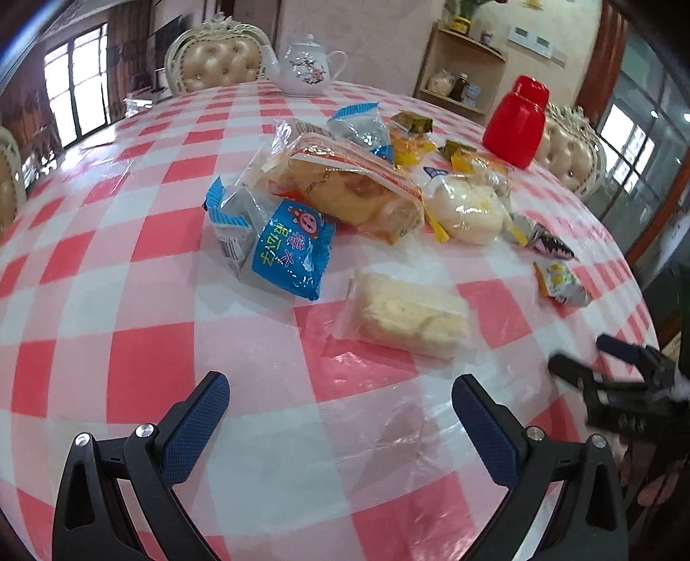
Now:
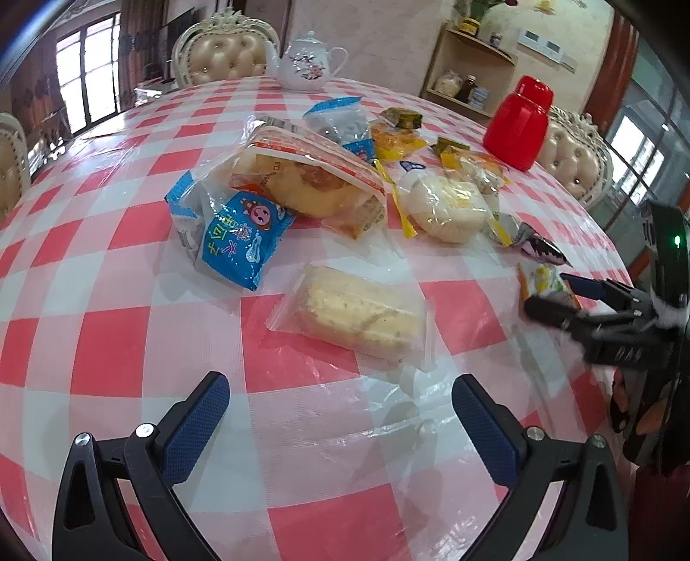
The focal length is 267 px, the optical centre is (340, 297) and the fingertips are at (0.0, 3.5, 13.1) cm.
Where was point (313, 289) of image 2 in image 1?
[372, 296]
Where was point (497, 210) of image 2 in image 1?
[511, 211]
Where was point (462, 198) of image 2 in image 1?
[484, 202]
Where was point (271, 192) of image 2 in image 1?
[312, 199]
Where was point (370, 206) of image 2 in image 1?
[404, 212]
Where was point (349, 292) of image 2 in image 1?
[403, 297]
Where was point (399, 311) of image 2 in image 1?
[449, 312]
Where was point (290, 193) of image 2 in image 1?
[332, 201]
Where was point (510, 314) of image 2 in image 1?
[533, 309]
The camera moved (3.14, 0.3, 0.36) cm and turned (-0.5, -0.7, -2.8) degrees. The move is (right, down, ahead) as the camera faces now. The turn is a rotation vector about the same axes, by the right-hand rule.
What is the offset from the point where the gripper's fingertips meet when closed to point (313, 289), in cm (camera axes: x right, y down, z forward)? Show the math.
In image 1: (372, 296)
Lens distortion: small
With the camera's turn undone = (372, 296) rotated by (0.5, 0.7, 2.8) degrees = (375, 295)
Disparity in x = 375 - 313 = 62 px
Pixels from centre = 375 - 340 = 35 px
Depth = (focal length × move right - pixels from centre × move ahead) / disparity = (267 × 3.14 - 35 × 0.36) / 62 = (838.38 - 12.6) / 62 = 825.78 / 62 = 13.3 cm
Right of the camera = (x - centre x) × depth / focal length = (313 - 340) × 13.3 / 267 = -1.3 cm
Down from the camera = (y - centre y) × depth / focal length = (289 - 297) × 13.3 / 267 = -0.4 cm
Offset = (right, down, depth) - fingertips = (-1.3, -0.4, 13.3) - (0.0, 3.5, 13.1) = (-1.3, -3.9, 0.2) cm
Between the fingers? no
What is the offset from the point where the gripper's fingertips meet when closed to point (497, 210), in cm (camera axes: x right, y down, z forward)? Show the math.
In image 1: (511, 211)
Lens distortion: too large to triangulate
Depth by eye ≈ 24.3 cm
Right of the camera ≈ 17.0 cm
Down from the camera ≈ -9.5 cm
Offset = (right, down, depth) - fingertips = (17.0, -9.5, 24.3) - (0.0, 3.5, 13.1) = (17.0, -13.0, 11.2) cm
Between the fingers? no
